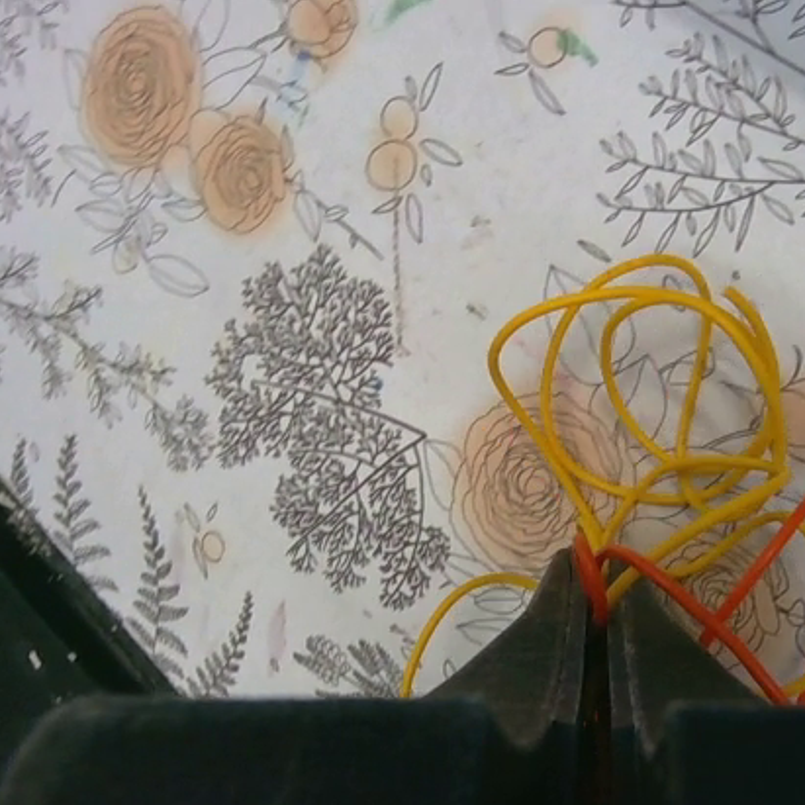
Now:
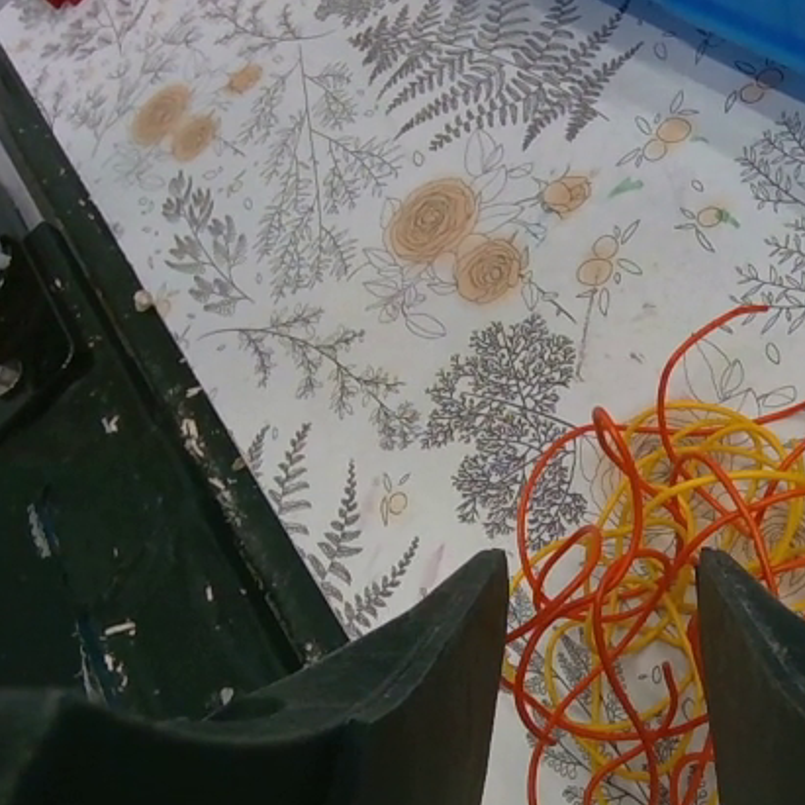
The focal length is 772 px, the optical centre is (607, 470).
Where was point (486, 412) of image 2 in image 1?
[291, 409]
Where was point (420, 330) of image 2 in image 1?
[172, 282]
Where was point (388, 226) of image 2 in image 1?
[82, 103]
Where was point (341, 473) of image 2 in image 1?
[133, 505]
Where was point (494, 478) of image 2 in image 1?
[324, 508]
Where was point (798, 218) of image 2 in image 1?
[688, 37]
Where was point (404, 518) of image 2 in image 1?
[226, 566]
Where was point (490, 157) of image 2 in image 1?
out of view
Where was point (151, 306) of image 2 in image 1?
out of view
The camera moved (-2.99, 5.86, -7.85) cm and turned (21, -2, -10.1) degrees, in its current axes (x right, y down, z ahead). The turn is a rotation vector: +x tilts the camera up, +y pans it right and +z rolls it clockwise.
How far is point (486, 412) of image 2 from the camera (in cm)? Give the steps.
In image 1: (291, 409)
Lens distortion: small
Corrected for the turn = (291, 409) rotated by (-21, 2, 10.1) degrees = (305, 641)
Shift in y = 641 - 412 = 229 px
Pixels from centre = 641 - 470 = 171 px
Depth = (focal length · move down - pixels from centre · move ahead) / shift = (772 · 5.86 - 171 · (-7.85)) / 229 = (4523.92 - (-1342.35)) / 229 = 5866.27 / 229 = 25.6 cm
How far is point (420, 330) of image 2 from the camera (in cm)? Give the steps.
In image 1: (172, 282)
Lens distortion: small
Corrected for the turn = (172, 282) rotated by (-21, 2, 10.1) degrees = (235, 501)
Shift in x = 235 - 420 = -185 px
Pixels from centre = 235 - 607 = -372 px
Depth = (focal length · move right - pixels from centre · move ahead) / shift = (772 · (-2.99) - (-372) · (-7.85)) / (-185) = (-2308.28 - 2920.2) / (-185) = -5228.48 / (-185) = 28.3 cm
